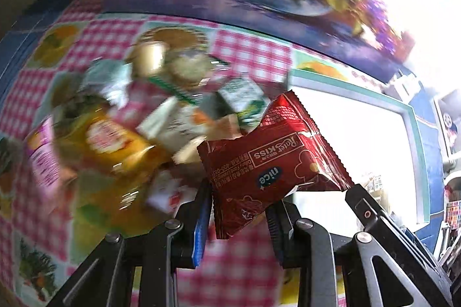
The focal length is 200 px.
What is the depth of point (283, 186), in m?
0.086
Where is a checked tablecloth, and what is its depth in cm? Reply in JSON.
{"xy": [236, 263], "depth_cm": 18.0}
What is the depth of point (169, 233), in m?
0.069
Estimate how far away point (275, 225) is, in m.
0.082
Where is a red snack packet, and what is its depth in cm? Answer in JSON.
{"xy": [269, 162], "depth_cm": 9.2}
